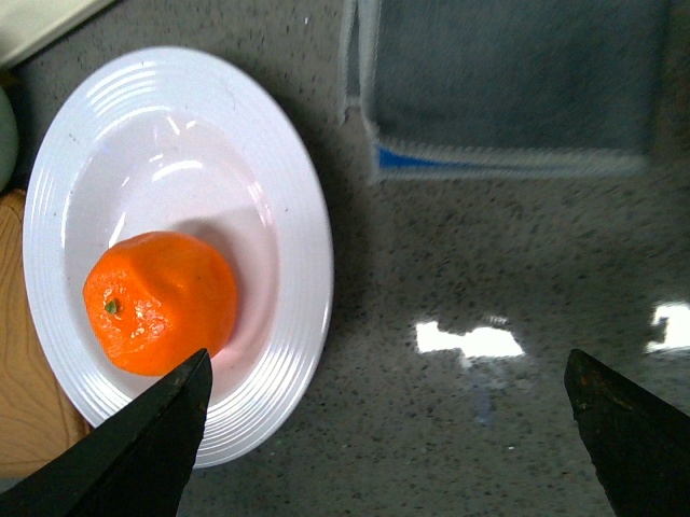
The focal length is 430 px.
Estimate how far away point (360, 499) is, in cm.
22.3
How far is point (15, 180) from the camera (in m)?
0.331
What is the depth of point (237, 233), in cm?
23.9
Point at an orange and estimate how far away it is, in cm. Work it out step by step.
Location: (159, 291)
Opposite edges: (91, 327), (232, 273)
Apparent size = sqrt((232 - 91)^2 + (327 - 273)^2) = 151 px
Real size ≈ 7.1 cm
Depth = focal length * real size / apparent size = 430 * 7.1 / 151 = 20.2 cm
